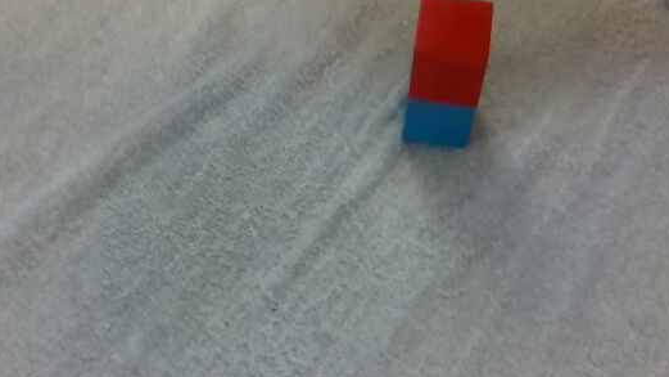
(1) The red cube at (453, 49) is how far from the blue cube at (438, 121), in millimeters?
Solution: I'd say 49 millimeters.
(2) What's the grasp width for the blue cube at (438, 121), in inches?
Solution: 1.5 inches or so.
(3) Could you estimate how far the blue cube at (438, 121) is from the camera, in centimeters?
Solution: 44.7 centimeters.
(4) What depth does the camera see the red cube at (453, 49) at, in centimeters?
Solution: 40.7 centimeters, roughly.
